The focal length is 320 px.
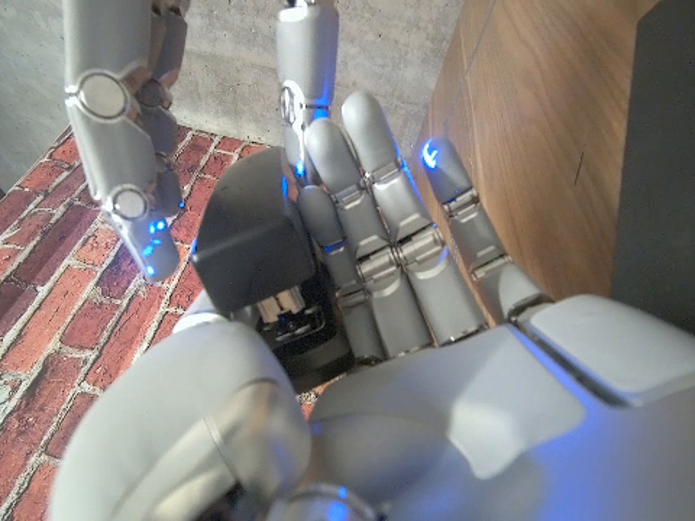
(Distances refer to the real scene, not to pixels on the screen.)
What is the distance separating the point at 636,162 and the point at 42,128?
4.799ft

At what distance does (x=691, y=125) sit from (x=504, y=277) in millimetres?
65

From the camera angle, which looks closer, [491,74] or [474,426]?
[474,426]

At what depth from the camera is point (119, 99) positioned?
0.116m

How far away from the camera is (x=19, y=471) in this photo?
0.438m

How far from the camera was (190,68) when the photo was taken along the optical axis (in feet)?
2.736

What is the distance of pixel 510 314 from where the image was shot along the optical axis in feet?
0.324

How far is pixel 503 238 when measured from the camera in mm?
304

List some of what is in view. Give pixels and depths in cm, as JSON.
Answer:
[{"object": "stapler", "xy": [251, 253], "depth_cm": 8.2}]

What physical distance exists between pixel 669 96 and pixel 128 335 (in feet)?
2.252

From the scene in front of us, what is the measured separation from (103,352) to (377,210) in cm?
61.7

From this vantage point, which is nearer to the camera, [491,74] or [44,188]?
[491,74]

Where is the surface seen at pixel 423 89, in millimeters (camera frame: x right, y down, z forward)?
(184, -380, 783)

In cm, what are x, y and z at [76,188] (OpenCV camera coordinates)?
(-59.5, -14.4, 72.0)

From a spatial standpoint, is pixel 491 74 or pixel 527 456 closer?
pixel 527 456

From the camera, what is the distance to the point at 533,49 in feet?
1.046

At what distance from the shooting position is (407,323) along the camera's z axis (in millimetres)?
103

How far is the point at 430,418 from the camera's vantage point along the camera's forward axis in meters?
0.063
